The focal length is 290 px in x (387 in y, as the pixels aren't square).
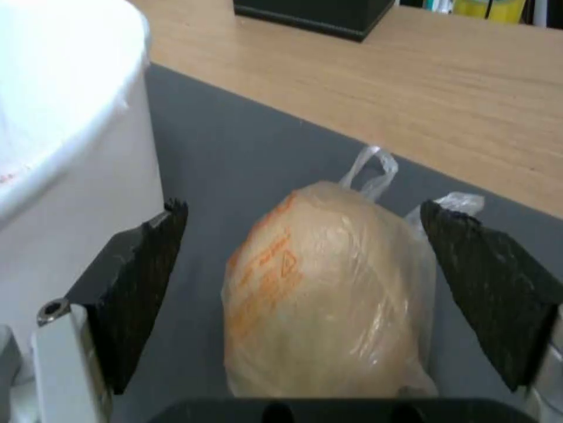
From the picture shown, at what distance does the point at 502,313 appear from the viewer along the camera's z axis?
8.2cm

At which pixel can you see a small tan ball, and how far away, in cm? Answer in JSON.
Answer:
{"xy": [329, 294], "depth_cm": 10.1}

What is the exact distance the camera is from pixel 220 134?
242 mm

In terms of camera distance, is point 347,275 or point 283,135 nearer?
point 347,275

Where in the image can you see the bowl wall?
(70,176)

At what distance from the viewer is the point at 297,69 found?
30.0 centimetres

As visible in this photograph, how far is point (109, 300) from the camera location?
73 mm

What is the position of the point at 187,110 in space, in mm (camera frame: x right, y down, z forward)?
(-89, -71, 267)

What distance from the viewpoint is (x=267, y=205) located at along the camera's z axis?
193 mm

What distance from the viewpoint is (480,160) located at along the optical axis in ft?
0.667

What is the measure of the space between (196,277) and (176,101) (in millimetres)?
165

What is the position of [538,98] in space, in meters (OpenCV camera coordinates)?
(0.217, -0.072, 0.241)

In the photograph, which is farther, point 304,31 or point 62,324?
point 304,31

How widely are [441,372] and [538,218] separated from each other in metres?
0.105

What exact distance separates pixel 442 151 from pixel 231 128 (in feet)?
0.548

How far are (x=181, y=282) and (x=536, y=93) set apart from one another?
30.9 centimetres

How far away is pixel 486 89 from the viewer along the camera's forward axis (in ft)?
0.835

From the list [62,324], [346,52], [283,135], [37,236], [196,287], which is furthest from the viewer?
[346,52]

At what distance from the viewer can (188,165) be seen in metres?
0.223
